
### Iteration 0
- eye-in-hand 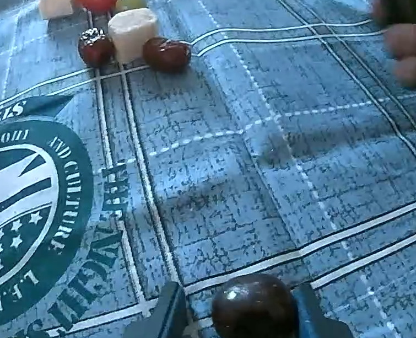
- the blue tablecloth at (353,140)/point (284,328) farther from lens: the blue tablecloth at (353,140)
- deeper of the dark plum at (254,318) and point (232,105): point (232,105)
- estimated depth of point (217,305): 106 mm

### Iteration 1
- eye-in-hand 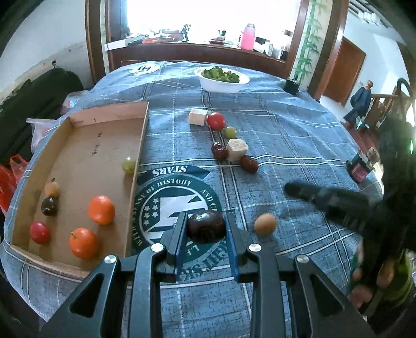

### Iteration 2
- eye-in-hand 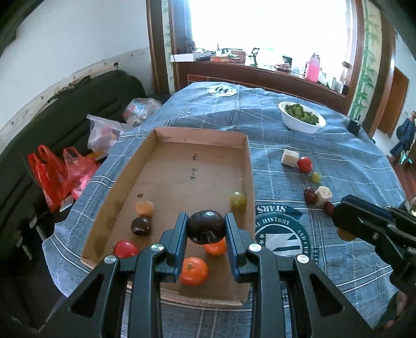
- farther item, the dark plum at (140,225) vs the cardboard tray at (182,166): the cardboard tray
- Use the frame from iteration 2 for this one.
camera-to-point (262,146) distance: 339 mm
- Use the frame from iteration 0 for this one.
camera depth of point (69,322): 114 mm
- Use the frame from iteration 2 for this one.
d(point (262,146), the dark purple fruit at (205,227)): 285 mm
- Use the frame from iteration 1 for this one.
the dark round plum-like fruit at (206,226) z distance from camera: 104 mm
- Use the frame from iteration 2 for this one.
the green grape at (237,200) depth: 226 mm
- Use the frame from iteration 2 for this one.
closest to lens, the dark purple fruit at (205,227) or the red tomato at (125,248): the dark purple fruit
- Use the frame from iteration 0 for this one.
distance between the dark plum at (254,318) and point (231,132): 93 mm
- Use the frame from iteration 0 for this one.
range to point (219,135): 164 mm
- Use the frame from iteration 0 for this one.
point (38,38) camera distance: 231 mm
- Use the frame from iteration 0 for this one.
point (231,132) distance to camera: 166 mm
